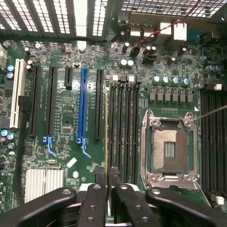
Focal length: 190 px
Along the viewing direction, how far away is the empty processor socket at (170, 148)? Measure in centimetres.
Maybe 25.1 centimetres.

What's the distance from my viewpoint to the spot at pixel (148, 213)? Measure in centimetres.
It's about 8.1 centimetres away.

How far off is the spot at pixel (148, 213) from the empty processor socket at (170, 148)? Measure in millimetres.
Looks like 180 millimetres.

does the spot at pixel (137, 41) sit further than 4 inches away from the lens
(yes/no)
yes

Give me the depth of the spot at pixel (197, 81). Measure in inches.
10.6 inches, roughly.

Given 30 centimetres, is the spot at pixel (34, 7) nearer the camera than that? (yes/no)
yes

